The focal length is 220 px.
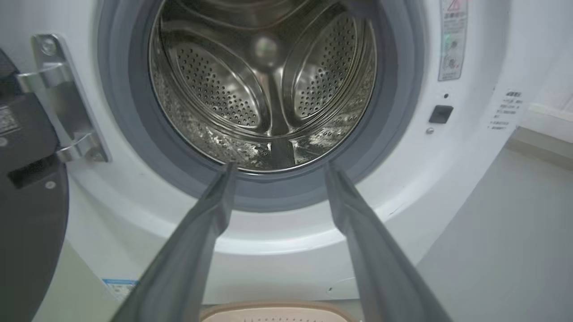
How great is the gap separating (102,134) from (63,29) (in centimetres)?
11.1

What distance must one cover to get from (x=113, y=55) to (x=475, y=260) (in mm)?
919

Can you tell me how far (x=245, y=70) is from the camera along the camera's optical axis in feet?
1.916

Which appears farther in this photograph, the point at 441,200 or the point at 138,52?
the point at 441,200

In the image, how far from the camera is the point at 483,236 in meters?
0.681

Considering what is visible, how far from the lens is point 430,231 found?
1.204 ft

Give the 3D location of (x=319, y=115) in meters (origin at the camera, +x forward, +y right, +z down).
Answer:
(0.679, 0.106, -0.123)

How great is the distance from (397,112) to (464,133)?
0.299 ft

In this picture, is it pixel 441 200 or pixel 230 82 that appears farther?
pixel 230 82

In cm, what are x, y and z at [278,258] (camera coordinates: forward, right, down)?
(37.9, -1.1, 17.9)

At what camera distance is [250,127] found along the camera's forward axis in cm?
69.2

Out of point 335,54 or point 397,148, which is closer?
point 397,148

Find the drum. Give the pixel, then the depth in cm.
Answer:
(268, 80), 60.5 cm

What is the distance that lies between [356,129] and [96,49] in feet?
1.059

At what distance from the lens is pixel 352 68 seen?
62.3 cm

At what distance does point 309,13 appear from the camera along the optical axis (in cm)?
52.4

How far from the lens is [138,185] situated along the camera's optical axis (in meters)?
0.299

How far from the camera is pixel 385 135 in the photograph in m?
0.275
